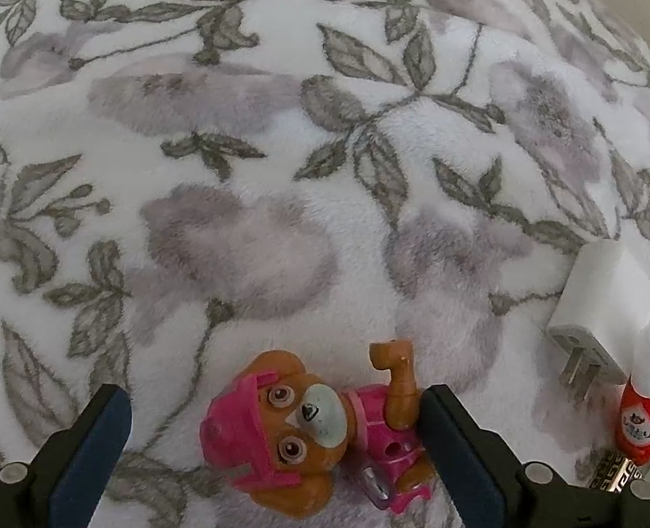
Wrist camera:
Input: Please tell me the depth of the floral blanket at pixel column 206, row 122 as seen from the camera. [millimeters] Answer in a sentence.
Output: In camera coordinates, the floral blanket at pixel column 206, row 122 has a depth of 143 millimeters.
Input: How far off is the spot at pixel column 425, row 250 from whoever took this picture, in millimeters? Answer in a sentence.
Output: The estimated depth of the spot at pixel column 425, row 250 from the camera is 146 millimeters.
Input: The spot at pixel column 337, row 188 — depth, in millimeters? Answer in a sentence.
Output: In this image, the depth of the spot at pixel column 337, row 188 is roughly 146 millimeters.
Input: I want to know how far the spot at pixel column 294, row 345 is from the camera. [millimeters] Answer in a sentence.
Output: From the lens, the spot at pixel column 294, row 345 is about 132 millimeters away.
